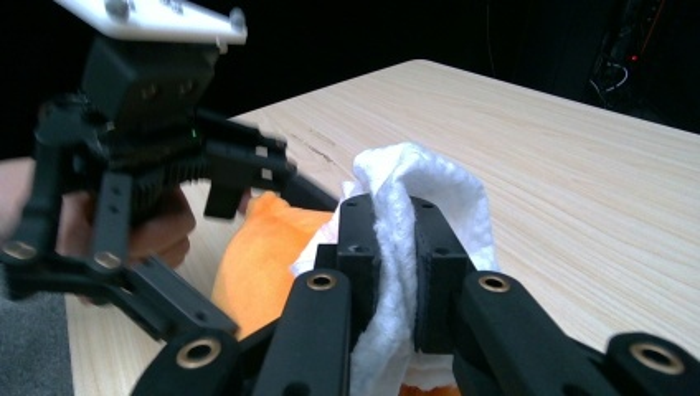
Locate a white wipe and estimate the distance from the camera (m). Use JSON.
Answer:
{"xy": [430, 185], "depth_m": 0.116}

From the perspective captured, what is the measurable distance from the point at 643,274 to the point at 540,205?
9.0 cm

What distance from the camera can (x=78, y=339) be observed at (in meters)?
0.242

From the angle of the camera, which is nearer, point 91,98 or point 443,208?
point 443,208

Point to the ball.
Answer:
[260,248]

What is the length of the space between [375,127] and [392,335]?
0.404 metres

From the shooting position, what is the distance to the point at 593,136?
16.07 inches

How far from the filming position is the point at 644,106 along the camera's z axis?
60.70 inches

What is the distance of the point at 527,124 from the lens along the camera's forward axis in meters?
0.441

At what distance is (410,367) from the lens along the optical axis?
0.087 metres

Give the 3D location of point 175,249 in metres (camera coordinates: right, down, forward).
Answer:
(-0.095, 0.029, 0.195)

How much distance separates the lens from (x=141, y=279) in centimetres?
11.8

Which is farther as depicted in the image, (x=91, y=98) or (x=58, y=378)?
(x=58, y=378)

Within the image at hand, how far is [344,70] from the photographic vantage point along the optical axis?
0.883 metres

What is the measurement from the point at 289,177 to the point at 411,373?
0.415ft

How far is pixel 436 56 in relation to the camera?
3.890 feet

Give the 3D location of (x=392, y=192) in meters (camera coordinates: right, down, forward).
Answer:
(0.011, -0.001, 0.095)

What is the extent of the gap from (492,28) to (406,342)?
1546 millimetres

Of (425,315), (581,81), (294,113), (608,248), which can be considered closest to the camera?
(425,315)
